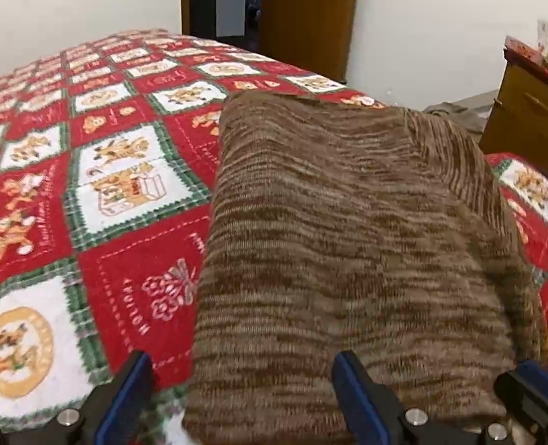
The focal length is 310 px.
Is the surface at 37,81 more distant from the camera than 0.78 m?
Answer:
no
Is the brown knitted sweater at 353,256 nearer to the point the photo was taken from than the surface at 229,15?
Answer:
yes
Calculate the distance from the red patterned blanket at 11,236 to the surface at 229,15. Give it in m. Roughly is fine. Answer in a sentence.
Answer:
That's roughly 3.74 m.
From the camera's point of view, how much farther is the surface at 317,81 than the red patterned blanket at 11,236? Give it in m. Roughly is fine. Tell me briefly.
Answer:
Around 0.28 m deeper.
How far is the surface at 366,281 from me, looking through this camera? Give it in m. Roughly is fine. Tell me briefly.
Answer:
Estimated at 0.14 m.
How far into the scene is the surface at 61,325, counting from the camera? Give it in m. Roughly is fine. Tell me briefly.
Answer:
0.12 m or so.
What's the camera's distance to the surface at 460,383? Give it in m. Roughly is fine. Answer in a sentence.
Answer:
It's roughly 0.10 m from the lens.
